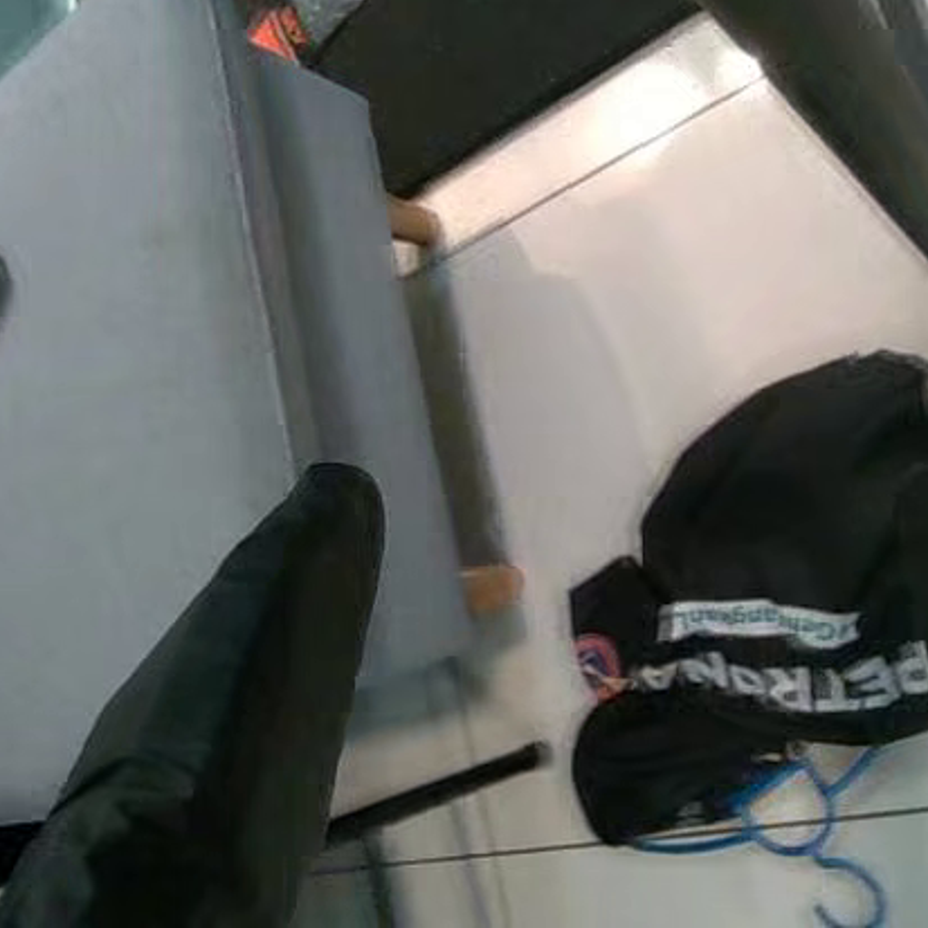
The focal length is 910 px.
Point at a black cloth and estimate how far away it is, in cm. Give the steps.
Position in the image: (758, 634)
Opposite edges: (709, 430), (802, 740)
Size in the image = sqrt((802 - 709)^2 + (740 - 430)^2) = 324 px
True size ≈ 23.1 cm
Distance from the camera = focal length * true size / size in the image = 910 * 23.1 / 324 = 64.9 cm
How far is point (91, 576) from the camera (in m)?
0.559
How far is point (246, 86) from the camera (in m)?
0.597
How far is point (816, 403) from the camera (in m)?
0.623
